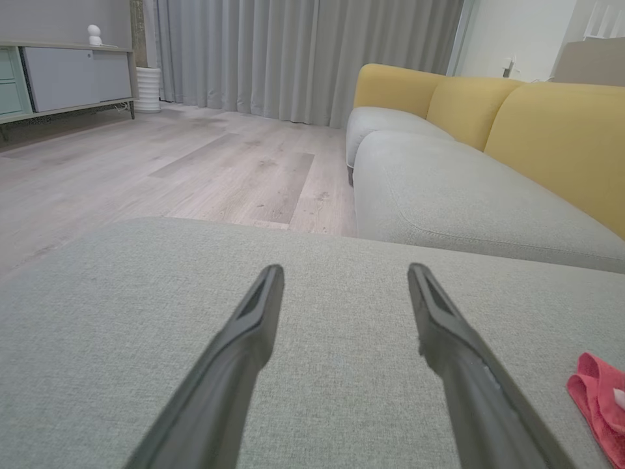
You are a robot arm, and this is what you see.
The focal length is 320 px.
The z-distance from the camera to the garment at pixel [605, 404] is 7 inches.
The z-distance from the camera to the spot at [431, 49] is 126 inches.
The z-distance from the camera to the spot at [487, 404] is 2 inches.
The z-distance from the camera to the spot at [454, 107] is 78 inches.
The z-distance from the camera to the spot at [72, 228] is 43 inches.
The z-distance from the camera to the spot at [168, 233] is 16 inches.
